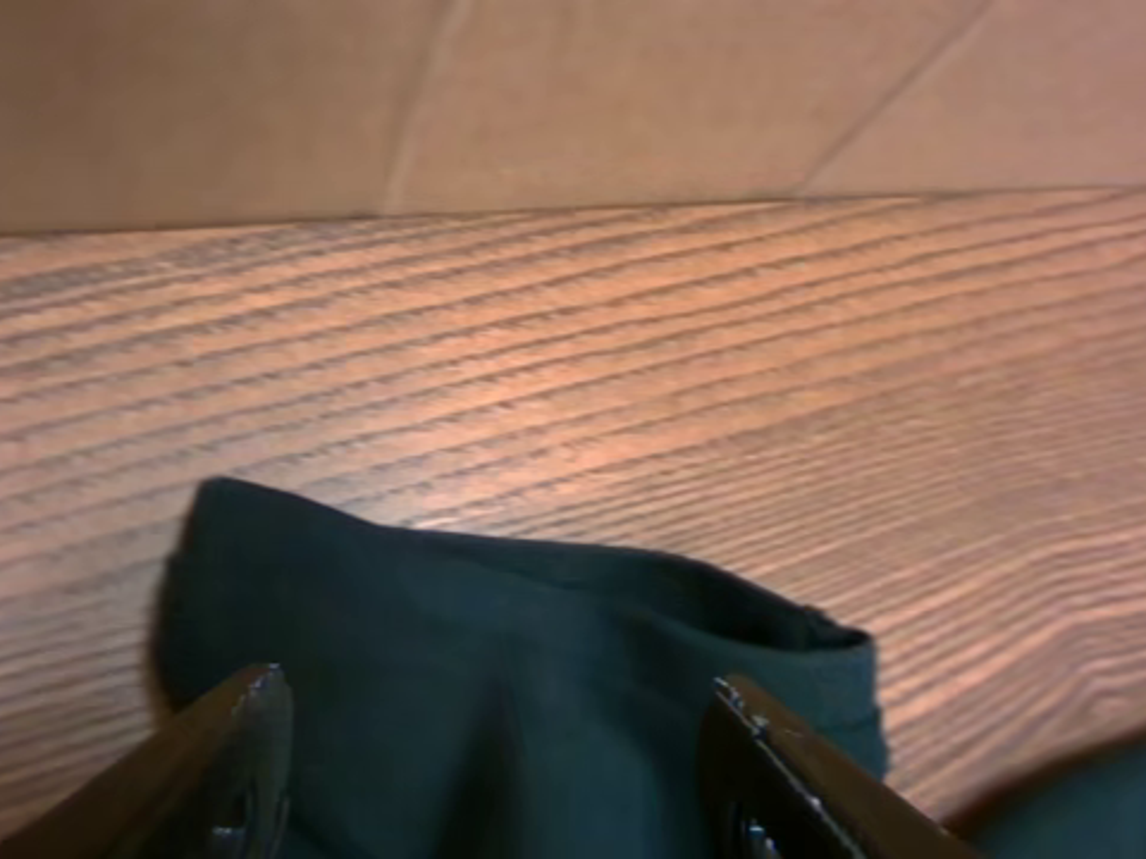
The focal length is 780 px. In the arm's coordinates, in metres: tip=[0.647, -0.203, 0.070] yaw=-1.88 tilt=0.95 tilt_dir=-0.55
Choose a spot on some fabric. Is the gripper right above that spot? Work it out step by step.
Fabric: pixel (502, 664)
Spot straight below the gripper: (383, 744)
Error right in the picture: about 0.024 m
Error up in the picture: about 0.017 m
Picture right, in the arm's axes = (cos(yaw), sin(yaw)) = (cos(-1.88), sin(-1.88)) = (-0.304, -0.953)
Picture up, in the arm's axes = (-sin(yaw), cos(yaw)) = (0.953, -0.304)
Move = error right * picture right + error up * picture up = 0.024 * (-0.304, -0.953) + 0.017 * (0.953, -0.304) = (0.009, -0.028) m
New position = tip + move = (0.647, -0.203) + (0.009, -0.028) = (0.656, -0.231) m
Distance to move = sqrt(0.009^2 + (-0.028)^2) = 0.029 m
Lined up (within 0.02 m)? 0.029 >= 0.02, so no
